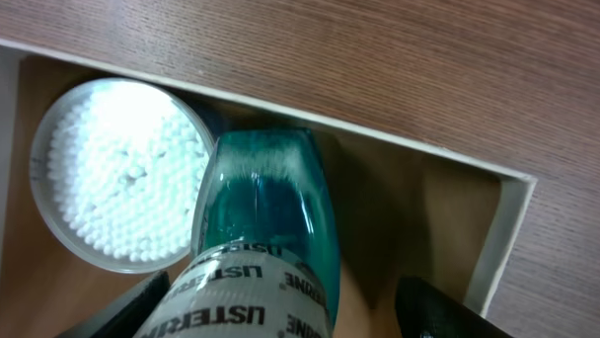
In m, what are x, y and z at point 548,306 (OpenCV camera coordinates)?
(0.163, 0.091, 0.213)

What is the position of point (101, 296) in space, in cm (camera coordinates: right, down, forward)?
(-13.1, 8.4, 20.5)

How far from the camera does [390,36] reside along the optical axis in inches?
7.64

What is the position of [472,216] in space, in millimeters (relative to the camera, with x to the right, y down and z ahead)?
(111, 31, 208)

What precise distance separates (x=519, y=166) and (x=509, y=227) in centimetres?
4.0

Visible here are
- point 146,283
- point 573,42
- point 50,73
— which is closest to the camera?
point 146,283

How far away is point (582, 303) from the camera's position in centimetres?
21.1

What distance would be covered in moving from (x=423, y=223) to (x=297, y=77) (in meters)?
0.124

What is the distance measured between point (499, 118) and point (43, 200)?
24.4 centimetres

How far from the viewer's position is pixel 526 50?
191 mm

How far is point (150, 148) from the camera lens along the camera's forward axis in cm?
12.9

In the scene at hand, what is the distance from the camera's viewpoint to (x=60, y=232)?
0.134m

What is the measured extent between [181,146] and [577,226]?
0.240 metres

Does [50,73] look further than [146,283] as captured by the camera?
Yes

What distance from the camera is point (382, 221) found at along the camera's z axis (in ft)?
0.686

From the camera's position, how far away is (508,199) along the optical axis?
20.6 cm

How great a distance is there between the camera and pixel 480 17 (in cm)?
19.0

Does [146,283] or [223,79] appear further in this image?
[223,79]

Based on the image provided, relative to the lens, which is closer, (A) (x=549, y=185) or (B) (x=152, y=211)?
(B) (x=152, y=211)

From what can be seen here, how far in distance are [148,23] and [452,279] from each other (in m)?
0.258

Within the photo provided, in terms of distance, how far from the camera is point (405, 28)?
193 mm

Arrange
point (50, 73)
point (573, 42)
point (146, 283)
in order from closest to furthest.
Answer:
point (146, 283), point (50, 73), point (573, 42)

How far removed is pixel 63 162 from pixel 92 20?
0.122 meters
